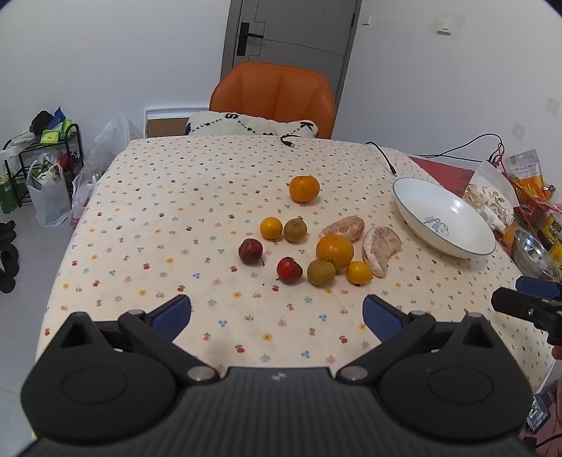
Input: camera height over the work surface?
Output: The camera is at 7.7 in.
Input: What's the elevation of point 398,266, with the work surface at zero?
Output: It's 0.0 in up.
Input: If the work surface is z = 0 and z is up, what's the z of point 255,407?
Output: It's 5.3 in up.
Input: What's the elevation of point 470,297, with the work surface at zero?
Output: It's 0.0 in up.
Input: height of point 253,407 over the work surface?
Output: It's 5.3 in up.
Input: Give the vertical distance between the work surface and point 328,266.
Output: It's 0.9 in up.
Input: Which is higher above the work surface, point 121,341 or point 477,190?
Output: It's point 121,341.
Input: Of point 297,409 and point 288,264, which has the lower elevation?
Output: It's point 288,264.
